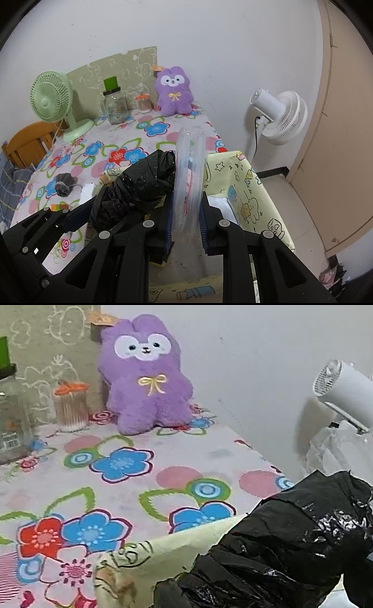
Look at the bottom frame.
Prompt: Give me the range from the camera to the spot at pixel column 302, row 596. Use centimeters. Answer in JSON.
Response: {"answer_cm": 10.2}

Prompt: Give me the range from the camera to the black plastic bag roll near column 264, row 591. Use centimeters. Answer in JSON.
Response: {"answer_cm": 10.2}

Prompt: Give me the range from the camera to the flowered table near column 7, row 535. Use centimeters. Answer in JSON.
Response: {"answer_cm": 32.2}

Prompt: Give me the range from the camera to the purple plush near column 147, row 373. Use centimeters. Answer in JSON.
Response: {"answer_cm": 52.0}

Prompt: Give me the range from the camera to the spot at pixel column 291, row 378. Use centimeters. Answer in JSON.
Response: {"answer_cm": 76.0}

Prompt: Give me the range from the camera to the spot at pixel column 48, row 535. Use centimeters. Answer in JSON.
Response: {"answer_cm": 31.8}

